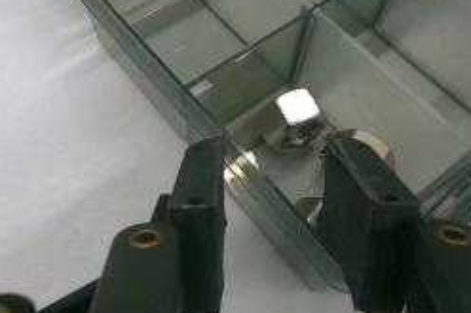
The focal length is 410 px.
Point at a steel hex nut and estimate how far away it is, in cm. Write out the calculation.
Position in the image: (291, 118)
Endpoints: (262, 135), (318, 107)
Span in pixels = √((318 - 262)² + (135 - 107)²) = 63 px
Actual span ≈ 2.0 cm
Depth = focal length × actual span / span in pixels = 410 × 2.0 / 63 = 13.0 cm
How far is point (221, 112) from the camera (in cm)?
13.3
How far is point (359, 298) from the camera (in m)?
0.074
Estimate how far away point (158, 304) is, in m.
0.052
